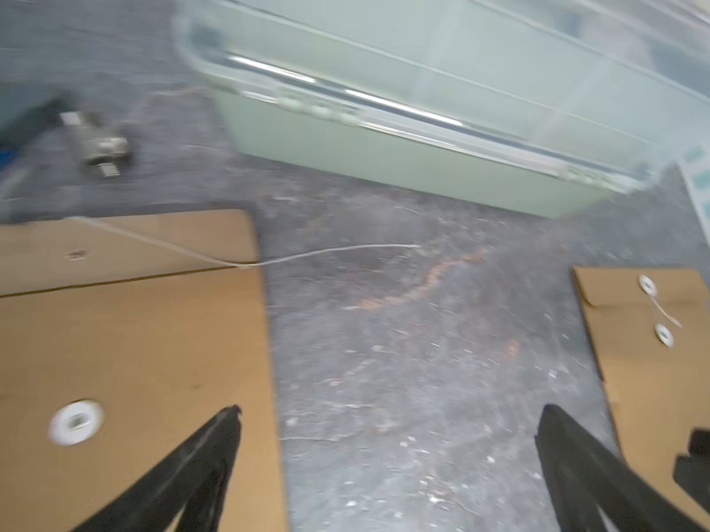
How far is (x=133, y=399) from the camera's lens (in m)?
0.227

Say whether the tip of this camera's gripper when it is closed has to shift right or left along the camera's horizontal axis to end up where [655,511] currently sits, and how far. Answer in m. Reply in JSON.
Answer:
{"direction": "right", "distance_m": 0.048}

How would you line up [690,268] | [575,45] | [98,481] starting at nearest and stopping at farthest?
1. [575,45]
2. [98,481]
3. [690,268]

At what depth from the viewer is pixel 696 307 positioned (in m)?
0.384

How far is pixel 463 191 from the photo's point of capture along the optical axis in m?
0.299

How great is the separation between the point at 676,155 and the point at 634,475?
300 mm

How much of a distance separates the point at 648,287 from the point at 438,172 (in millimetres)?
370

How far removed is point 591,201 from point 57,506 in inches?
18.62

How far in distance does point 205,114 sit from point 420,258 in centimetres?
25.8

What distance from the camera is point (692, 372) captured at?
347mm

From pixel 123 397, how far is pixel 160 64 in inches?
11.51

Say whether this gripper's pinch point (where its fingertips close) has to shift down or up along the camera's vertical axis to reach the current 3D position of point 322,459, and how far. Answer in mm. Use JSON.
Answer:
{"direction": "down", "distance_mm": 96}

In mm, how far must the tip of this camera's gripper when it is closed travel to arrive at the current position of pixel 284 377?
179

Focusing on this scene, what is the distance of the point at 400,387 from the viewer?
0.272 metres

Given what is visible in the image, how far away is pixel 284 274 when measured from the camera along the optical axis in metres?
0.282

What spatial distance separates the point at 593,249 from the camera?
1.229 ft

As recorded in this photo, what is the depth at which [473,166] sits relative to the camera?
9.48 inches

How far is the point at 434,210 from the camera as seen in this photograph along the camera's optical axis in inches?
13.27

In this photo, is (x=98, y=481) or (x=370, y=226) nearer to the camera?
(x=98, y=481)

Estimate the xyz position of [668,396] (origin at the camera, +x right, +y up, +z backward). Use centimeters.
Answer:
(38.7, -15.1, -32.9)

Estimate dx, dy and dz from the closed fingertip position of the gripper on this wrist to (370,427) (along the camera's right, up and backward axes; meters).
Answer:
(0.004, -0.081, -0.162)

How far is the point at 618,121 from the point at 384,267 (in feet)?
0.727

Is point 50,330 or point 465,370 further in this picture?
point 465,370

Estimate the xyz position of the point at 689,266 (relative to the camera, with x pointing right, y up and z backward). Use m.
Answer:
(0.522, -0.001, -0.408)

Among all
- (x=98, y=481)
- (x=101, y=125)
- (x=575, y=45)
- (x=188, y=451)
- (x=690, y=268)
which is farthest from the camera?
(x=690, y=268)

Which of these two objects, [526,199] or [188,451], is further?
[526,199]

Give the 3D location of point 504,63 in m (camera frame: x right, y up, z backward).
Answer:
(0.094, 0.119, -0.174)
